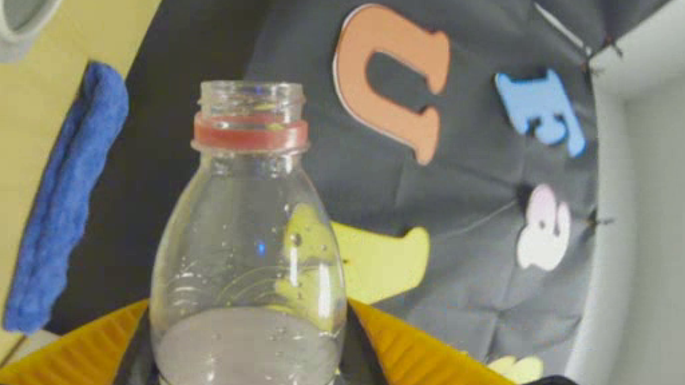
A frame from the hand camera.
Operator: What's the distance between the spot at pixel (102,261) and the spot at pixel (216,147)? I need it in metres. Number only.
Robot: 0.618
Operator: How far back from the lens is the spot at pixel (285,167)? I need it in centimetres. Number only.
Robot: 11.5
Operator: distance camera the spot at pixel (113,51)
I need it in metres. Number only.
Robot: 0.464
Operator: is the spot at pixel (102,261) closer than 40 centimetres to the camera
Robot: no
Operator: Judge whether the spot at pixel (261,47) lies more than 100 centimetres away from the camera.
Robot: no
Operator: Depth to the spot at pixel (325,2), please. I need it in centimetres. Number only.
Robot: 82.9
